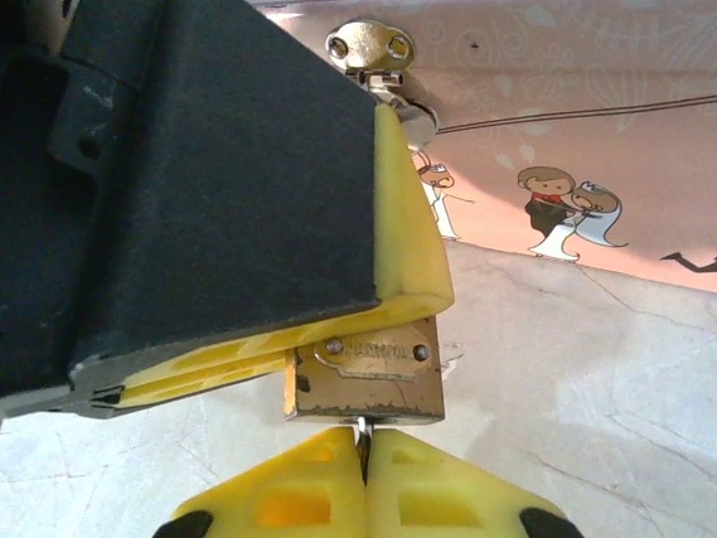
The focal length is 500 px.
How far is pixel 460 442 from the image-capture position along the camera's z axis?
0.131 meters

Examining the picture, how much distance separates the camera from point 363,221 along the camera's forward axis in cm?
7.0

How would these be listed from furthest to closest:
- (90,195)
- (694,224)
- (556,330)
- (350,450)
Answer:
(556,330) → (694,224) → (350,450) → (90,195)

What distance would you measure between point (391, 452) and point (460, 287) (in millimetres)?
85

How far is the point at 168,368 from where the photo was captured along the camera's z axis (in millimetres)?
65

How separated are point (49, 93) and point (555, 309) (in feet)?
0.431

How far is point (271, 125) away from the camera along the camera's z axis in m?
0.067

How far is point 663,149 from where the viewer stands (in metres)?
0.098

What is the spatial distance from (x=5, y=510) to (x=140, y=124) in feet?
0.556

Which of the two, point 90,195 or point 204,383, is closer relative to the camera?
point 90,195

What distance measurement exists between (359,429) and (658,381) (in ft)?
0.274

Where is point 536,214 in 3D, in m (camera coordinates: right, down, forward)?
(0.048, -0.015, 0.135)

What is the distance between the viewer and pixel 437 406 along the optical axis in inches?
3.61

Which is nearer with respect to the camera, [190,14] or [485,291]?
[190,14]

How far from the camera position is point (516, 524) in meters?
0.060

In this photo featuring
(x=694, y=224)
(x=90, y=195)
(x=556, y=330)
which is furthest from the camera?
(x=556, y=330)

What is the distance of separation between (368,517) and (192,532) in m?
0.022

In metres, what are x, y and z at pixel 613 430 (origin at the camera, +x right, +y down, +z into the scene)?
(0.063, 0.040, 0.121)

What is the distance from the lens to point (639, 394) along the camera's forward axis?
12.4 cm

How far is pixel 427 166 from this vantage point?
134 mm

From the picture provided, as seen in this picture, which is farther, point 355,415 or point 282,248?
point 355,415

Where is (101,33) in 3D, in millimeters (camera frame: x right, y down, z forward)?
(-34, -31, 65)

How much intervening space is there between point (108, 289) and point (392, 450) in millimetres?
51
